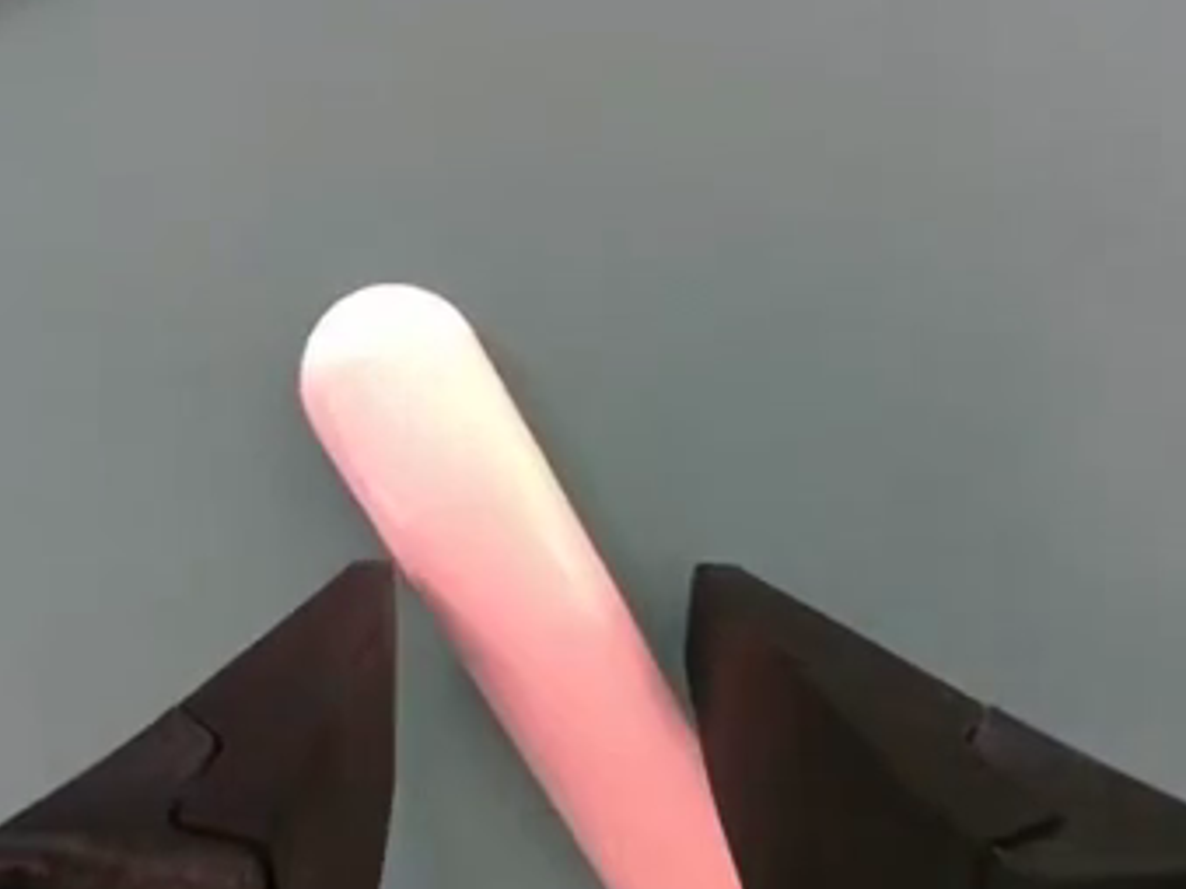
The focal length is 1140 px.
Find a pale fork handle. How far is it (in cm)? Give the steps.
Pixel: (488, 561)
Endpoints: (490, 708), (634, 621)
Span in pixels = √((634 − 490)² + (708 − 621)²) = 168 px
Actual span ≈ 1.6 cm
Distance = focal length × actual span / span in pixels = 1140 × 1.6 / 168 = 10.9 cm
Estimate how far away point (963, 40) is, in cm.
9.6
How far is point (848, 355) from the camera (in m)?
0.100
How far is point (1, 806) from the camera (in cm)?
12.3
